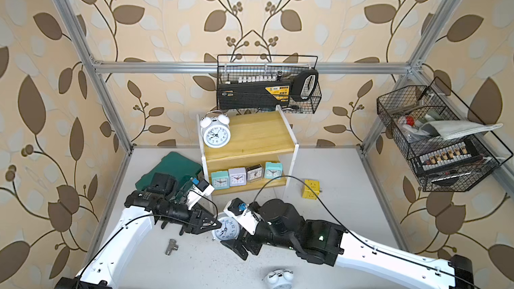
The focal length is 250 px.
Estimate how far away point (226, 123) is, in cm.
70.8
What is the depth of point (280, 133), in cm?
81.2
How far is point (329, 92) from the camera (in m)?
1.025
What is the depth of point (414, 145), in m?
0.717
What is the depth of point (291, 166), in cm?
81.4
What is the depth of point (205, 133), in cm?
71.3
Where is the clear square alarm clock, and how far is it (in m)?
(254, 173), 0.875 m
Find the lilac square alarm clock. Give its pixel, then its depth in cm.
(237, 176), 86.0 cm
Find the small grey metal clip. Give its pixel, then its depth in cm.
(172, 245), 89.9 cm
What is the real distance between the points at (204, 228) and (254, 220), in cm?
17.3
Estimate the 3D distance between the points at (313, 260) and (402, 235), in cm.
71.2
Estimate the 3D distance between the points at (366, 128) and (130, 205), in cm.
110.5
